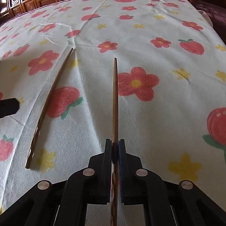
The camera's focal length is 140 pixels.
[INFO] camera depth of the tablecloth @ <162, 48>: 213 mm
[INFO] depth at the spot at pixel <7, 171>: 132 mm
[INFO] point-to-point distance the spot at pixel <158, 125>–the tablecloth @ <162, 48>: 141 mm
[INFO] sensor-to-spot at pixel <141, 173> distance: 78 mm
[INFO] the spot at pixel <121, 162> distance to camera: 91 mm
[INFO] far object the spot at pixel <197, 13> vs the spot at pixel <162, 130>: The spot at pixel <197, 13>
